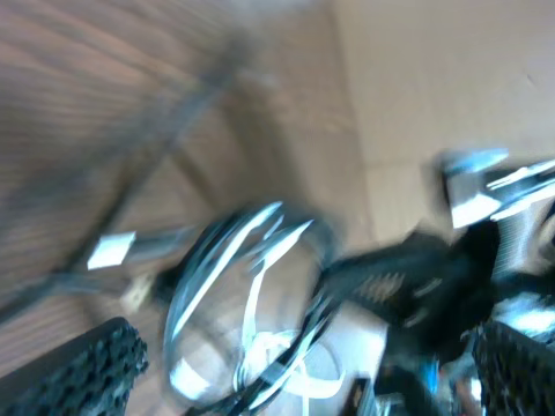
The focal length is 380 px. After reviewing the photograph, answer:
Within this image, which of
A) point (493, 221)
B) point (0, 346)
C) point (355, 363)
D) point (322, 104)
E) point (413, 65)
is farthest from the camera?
point (413, 65)

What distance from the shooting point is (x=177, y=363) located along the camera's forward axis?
236mm

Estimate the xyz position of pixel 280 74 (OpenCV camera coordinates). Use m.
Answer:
(0.004, -0.168, 0.475)

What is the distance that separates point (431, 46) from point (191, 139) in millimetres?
694

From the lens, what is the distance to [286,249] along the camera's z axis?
16.03 inches

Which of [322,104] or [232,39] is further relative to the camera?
[322,104]

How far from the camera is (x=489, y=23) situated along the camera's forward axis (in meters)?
0.726

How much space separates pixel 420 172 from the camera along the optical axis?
82.1 centimetres

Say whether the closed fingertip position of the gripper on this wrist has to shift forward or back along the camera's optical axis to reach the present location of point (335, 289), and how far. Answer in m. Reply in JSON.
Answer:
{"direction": "forward", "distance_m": 0.141}

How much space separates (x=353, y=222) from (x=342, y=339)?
23.7 cm

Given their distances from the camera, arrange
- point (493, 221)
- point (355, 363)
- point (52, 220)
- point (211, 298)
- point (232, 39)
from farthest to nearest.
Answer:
point (355, 363)
point (232, 39)
point (211, 298)
point (493, 221)
point (52, 220)

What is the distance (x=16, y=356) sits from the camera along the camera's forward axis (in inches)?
6.21

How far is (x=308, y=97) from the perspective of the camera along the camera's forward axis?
562mm

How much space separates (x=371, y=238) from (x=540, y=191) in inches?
24.49

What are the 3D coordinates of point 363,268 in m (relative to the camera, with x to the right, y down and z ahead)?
(0.055, 0.038, 0.234)

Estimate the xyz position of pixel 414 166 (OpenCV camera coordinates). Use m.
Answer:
(0.310, -0.093, 0.825)

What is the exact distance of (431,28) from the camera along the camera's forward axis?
2.529ft

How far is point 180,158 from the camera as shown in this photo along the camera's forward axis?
270 mm

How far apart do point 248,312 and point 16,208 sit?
19.4 centimetres

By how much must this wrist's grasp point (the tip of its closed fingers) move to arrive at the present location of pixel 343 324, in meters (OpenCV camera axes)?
(0.092, 0.138, 0.455)

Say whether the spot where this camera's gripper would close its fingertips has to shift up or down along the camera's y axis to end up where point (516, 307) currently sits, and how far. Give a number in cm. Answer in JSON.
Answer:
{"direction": "down", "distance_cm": 2.9}

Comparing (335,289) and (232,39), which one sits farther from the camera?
(232,39)

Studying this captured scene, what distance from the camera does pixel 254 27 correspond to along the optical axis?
0.422 m

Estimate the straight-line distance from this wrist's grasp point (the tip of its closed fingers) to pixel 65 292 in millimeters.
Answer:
134

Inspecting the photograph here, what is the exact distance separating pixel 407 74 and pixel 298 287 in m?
0.600

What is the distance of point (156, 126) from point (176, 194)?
1.83 inches

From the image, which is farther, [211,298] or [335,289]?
[211,298]
